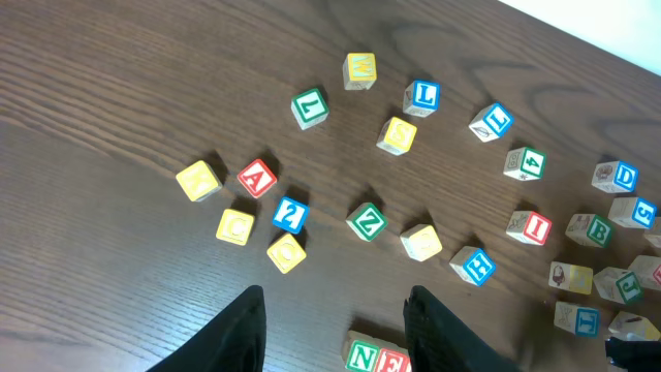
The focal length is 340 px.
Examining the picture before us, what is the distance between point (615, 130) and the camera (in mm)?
445

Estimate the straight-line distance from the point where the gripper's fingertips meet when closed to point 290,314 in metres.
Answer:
0.29

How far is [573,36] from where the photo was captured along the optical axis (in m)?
0.45

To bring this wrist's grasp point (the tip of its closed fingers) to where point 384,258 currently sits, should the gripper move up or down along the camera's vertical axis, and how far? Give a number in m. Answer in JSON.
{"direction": "down", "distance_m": 0.049}

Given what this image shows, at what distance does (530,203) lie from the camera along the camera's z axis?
41.7 cm

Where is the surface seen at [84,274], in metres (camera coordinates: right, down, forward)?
(-0.248, 0.088, 0.332)

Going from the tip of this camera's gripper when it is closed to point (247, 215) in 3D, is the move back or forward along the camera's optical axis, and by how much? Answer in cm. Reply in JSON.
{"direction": "forward", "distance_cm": 23.6}

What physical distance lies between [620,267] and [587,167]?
0.14 metres

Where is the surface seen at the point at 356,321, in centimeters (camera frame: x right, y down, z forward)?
(2.7, 15.1, 37.2)

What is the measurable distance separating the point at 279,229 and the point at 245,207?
44 millimetres

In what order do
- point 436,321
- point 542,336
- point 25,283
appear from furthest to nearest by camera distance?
point 542,336 → point 25,283 → point 436,321

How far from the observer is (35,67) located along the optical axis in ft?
1.11

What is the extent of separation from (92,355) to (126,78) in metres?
0.28

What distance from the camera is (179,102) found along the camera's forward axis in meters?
0.36

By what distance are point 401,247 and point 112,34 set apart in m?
0.39

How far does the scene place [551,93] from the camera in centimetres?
43.3

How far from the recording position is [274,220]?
0.34 m

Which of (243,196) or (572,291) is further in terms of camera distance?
(572,291)

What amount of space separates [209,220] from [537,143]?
0.41 metres

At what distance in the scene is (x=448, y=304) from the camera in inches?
15.39

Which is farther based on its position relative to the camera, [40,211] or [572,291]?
[572,291]

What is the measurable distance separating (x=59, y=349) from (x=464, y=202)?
0.45 metres

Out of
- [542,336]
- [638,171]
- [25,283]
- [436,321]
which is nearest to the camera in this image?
[436,321]

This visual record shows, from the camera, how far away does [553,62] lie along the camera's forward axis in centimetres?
43.7

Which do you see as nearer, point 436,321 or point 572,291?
point 436,321

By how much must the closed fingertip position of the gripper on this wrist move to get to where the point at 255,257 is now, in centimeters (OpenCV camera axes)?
(-8.2, 4.3, 26.4)

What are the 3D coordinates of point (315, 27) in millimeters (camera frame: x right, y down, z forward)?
(-20, -185, 388)
